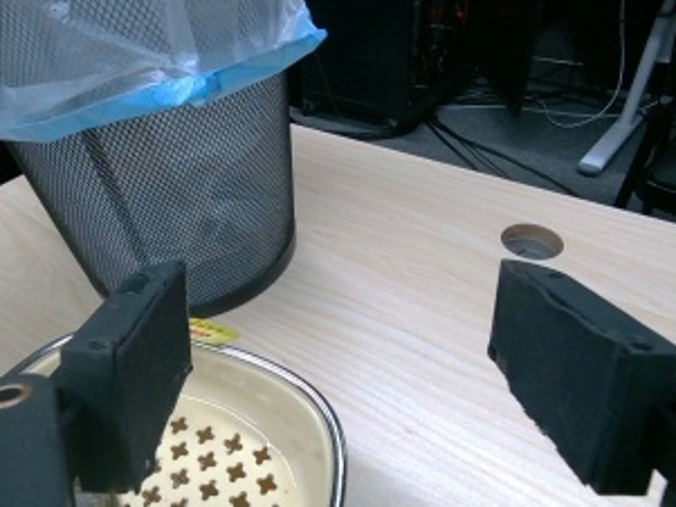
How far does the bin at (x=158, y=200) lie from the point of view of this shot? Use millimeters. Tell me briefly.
Looks like 301 millimeters.

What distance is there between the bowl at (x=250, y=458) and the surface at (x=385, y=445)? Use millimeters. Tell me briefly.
Just about 132 millimeters.

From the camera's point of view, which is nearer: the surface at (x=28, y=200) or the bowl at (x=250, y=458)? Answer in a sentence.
The bowl at (x=250, y=458) is nearer the lens.

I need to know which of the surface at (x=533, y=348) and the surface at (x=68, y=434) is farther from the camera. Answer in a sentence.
The surface at (x=533, y=348) is further away.

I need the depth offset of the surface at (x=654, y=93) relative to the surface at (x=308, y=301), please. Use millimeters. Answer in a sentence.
It's 1464 millimeters farther away.

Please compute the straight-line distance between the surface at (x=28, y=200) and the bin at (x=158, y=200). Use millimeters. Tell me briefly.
329 millimeters

